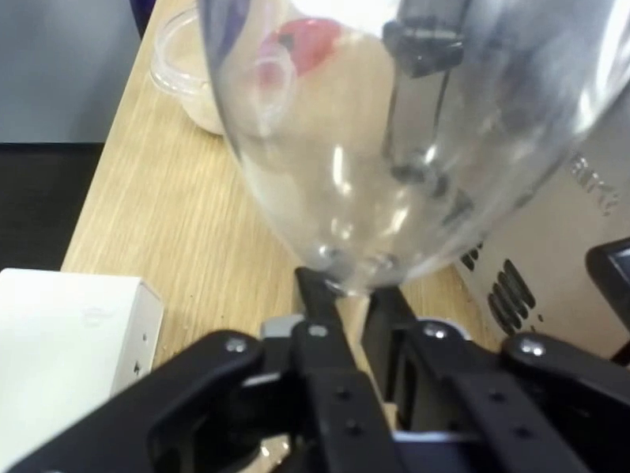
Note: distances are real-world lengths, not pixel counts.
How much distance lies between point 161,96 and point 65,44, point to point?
approximately 89 centimetres
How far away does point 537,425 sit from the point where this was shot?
approximately 10 centimetres
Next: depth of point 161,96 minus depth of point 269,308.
approximately 9 centimetres
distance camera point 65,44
approximately 116 centimetres
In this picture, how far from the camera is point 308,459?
approximately 9 centimetres
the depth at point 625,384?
approximately 12 centimetres
